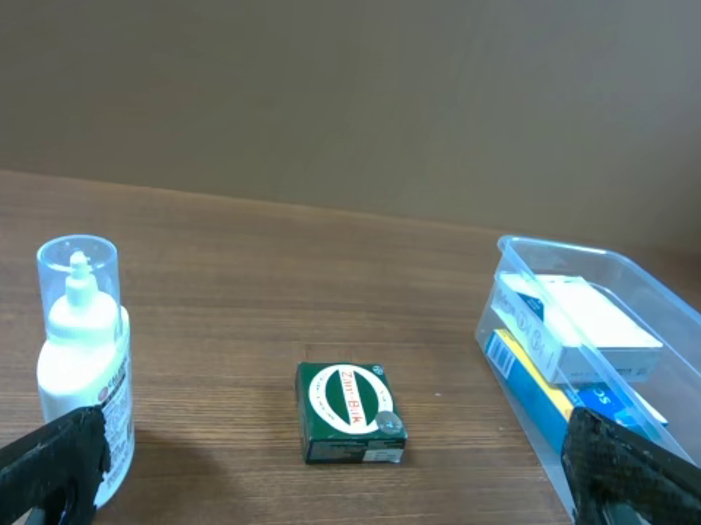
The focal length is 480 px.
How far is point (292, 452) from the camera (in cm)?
29.1
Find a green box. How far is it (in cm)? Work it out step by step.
Location: (348, 416)
Edge pixels: (350, 364), (352, 461)
Size in pixels = √((352 − 350)² + (461 − 364)²) = 97 px
Real size ≈ 6.4 cm
Depth = focal length × real size ÷ size in pixels = 480 × 6.4 ÷ 97 = 31.7 cm
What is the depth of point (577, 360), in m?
0.331
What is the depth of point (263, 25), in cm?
51.2
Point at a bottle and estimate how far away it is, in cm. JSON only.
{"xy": [85, 359], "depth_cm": 19.6}
